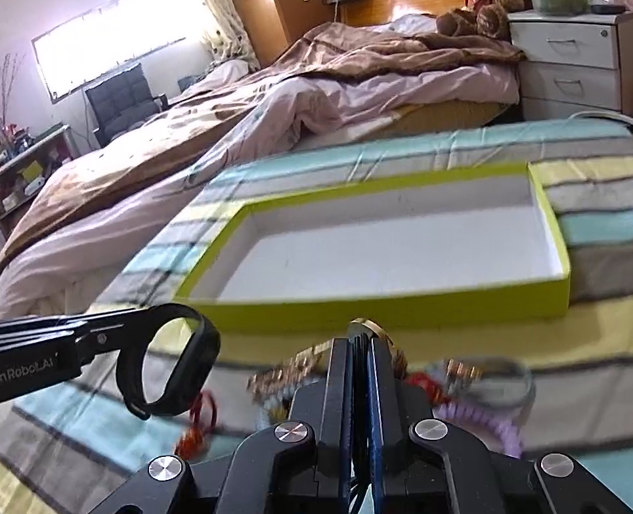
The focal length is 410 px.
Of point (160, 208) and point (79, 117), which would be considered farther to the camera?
point (79, 117)

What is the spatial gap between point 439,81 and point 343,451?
1171mm

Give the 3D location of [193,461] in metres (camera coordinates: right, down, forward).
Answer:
(-0.075, 0.120, 0.211)

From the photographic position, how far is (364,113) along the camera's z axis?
102.9 cm

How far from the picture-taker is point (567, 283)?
0.630ft

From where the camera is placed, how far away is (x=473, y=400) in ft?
0.582

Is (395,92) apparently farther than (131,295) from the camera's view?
Yes

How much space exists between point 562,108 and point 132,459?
4.665 feet

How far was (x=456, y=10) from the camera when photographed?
4.206 feet

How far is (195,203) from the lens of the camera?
55.7 cm

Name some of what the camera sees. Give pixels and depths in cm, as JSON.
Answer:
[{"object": "gold bead", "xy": [366, 329], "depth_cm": 12.7}]

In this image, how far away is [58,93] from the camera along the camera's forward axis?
2.336 meters

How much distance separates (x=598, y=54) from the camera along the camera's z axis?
872mm

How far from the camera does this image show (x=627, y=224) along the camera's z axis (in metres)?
0.243

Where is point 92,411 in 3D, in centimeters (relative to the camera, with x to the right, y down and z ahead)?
(-17.9, 12.0, 26.7)

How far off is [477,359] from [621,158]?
29.0 centimetres

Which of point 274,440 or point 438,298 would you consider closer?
point 274,440

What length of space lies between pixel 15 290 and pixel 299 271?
706mm
